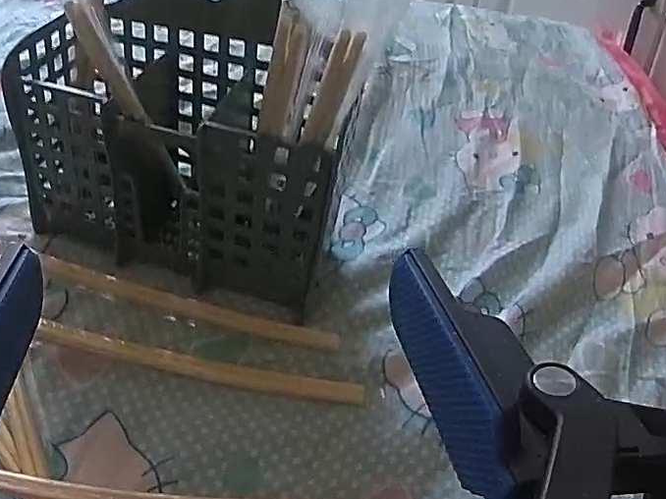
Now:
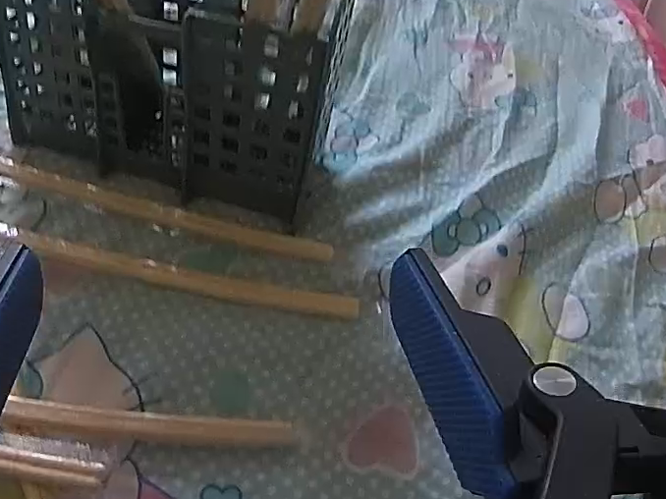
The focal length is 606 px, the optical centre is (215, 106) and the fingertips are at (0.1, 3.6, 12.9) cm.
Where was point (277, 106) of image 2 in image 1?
[287, 208]
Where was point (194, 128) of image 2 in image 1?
[209, 226]
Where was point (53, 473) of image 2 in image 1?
out of view
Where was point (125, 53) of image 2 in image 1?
[142, 155]
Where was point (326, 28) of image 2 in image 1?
[335, 140]
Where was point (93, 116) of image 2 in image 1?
[111, 210]
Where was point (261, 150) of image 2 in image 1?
[272, 248]
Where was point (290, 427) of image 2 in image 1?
out of view
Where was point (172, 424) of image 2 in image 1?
out of view
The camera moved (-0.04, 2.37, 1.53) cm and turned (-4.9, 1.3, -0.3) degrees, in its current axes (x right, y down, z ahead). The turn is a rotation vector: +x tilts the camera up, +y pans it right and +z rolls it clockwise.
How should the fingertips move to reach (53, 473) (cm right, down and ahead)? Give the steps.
Match in image 1: out of view, so can't triangulate
Depth by eye ≈ 17.7 cm
Right of the camera ≈ -5.7 cm
Down from the camera ≈ 12.8 cm
From the fingertips = (right, down, depth) - fingertips = (-5.7, 12.8, 17.7) - (0.1, 3.6, 12.9) = (-5.8, 9.2, 4.8) cm
If I closed now, would that point be between the fingertips? no
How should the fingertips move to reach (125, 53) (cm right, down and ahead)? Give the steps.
Match in image 1: (142, 155)
Lens distortion: small
With the camera's turn undone = (142, 155) rotated by (4.9, -1.3, 0.3) degrees = (128, 103)
Parallax in y = 103 - 53 = 50 px
Pixels from centre = 103 - 106 = -3 px
Depth = (focal length · move down - pixels from centre · move ahead) / parallax = (606 · 2.37 - (-3) · 1.53) / 50 = (1436.22 - (-4.59)) / 50 = 1440.81 / 50 = 28.8 cm
Right of the camera = (x - centre x) · depth / focal length = (125 - 215) · 28.8 / 606 = -4.3 cm
Down from the camera = (y - centre y) · depth / focal length = (53 - 106) · 28.8 / 606 = -2.5 cm
From the fingertips = (right, down, depth) - fingertips = (-4.3, -2.5, 28.8) - (0.1, 3.6, 12.9) = (-4.4, -6.1, 15.9) cm
If I closed now, would that point be between the fingertips? no
